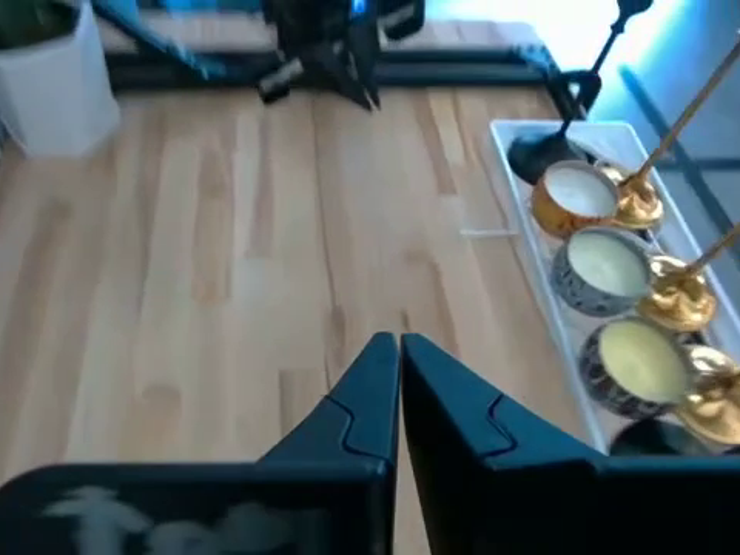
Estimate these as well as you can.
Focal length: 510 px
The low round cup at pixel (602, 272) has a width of 65 mm.
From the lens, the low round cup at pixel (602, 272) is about 340 mm away.
